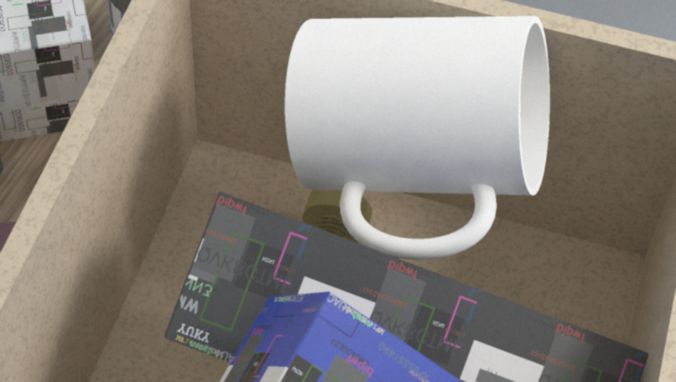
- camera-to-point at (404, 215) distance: 87.5 cm
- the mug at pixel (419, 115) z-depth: 68.8 cm
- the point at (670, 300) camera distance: 66.1 cm
